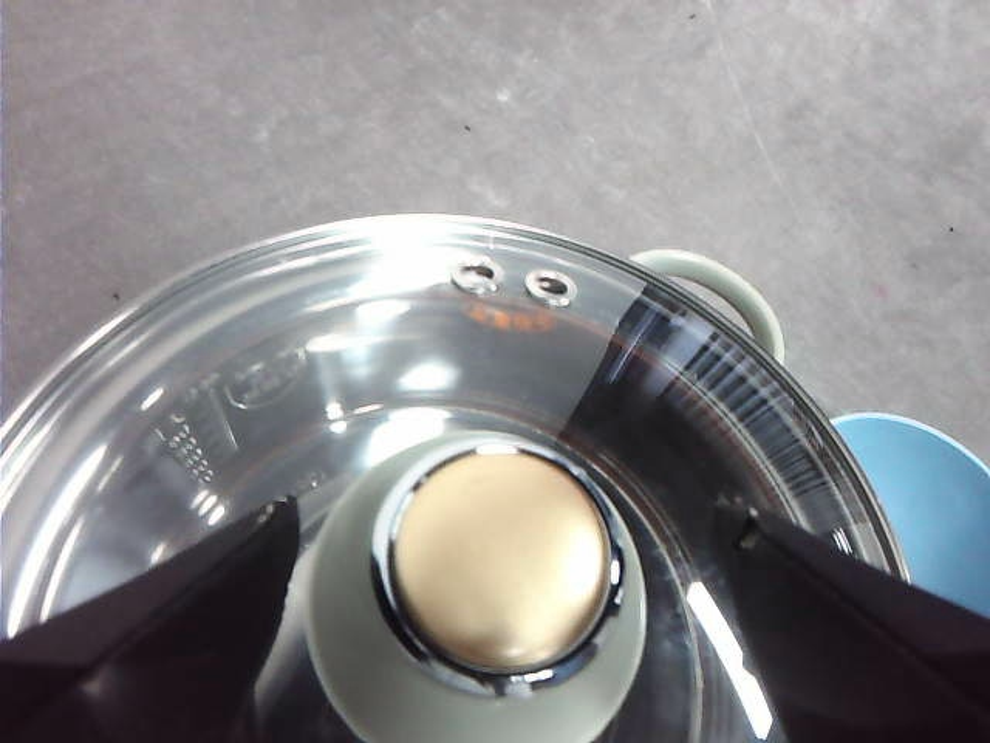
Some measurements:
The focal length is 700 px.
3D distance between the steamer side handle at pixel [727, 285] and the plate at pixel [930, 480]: 0.153 m
